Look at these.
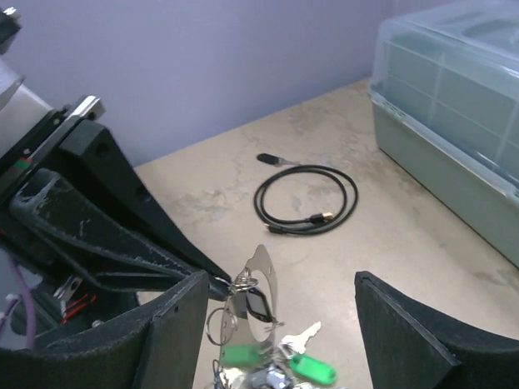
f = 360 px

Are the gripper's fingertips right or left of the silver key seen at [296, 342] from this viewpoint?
left
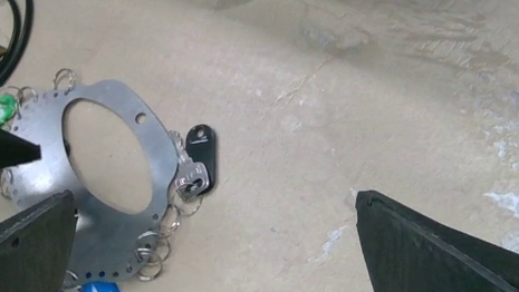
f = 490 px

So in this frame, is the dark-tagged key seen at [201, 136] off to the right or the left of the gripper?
left
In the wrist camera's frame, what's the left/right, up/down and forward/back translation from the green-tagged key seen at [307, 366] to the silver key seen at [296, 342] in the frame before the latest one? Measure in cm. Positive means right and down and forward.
[-1.1, -1.5, 2.7]
